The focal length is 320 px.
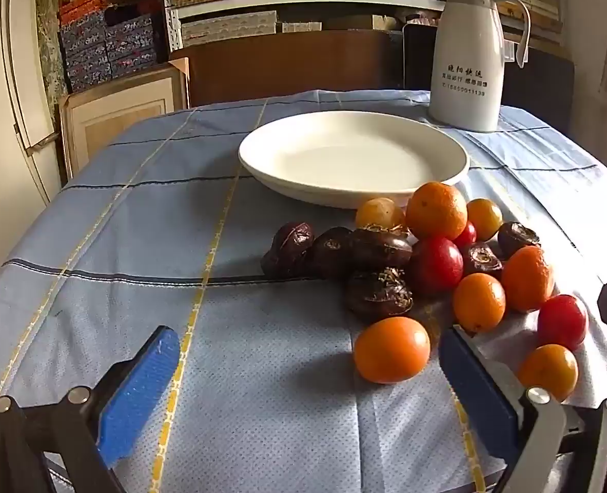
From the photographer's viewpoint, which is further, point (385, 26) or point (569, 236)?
point (385, 26)

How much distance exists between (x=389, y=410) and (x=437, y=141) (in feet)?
1.088

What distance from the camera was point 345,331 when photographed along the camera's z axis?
18.9 cm

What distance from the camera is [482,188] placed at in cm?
31.5

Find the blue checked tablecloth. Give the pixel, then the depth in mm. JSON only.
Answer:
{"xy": [108, 237], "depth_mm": 279}

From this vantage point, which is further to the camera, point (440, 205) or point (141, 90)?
point (141, 90)

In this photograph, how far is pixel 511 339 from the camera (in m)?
0.167

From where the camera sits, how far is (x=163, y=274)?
0.775ft

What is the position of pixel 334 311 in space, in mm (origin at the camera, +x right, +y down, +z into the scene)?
(20, 42, 202)

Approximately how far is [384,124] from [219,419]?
412 mm

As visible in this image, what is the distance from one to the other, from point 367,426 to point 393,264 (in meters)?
0.095

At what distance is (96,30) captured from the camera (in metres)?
0.940

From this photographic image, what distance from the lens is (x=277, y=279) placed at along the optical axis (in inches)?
8.88

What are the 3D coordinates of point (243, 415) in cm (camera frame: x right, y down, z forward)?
(-3.2, 8.9, 14.7)

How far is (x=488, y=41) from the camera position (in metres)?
0.378

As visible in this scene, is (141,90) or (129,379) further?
(141,90)

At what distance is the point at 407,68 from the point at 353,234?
1.158m

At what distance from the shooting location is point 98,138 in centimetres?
109.1
